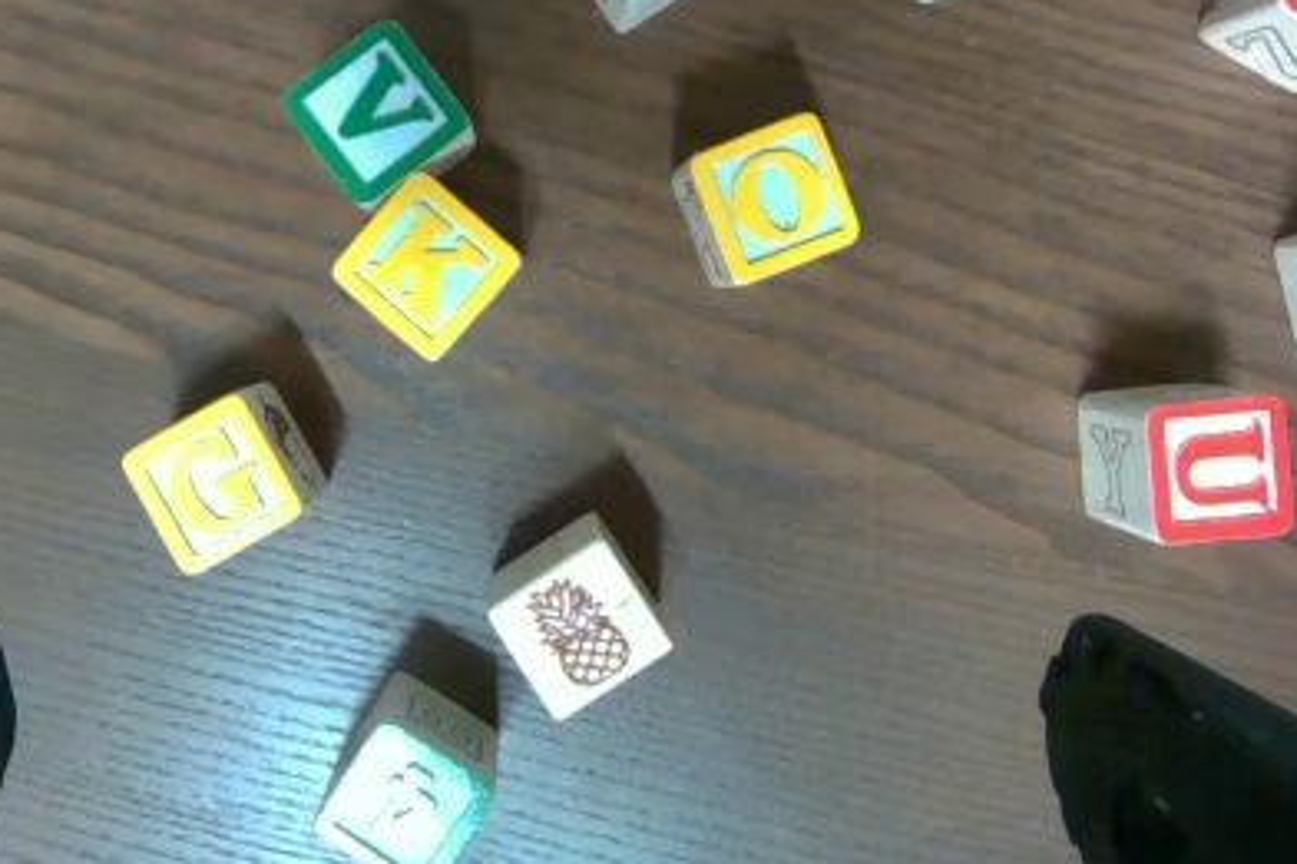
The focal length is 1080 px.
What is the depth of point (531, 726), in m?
0.260
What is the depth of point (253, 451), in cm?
23.0
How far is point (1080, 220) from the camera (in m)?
0.259
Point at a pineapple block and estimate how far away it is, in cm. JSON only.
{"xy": [577, 614], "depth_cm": 22.9}
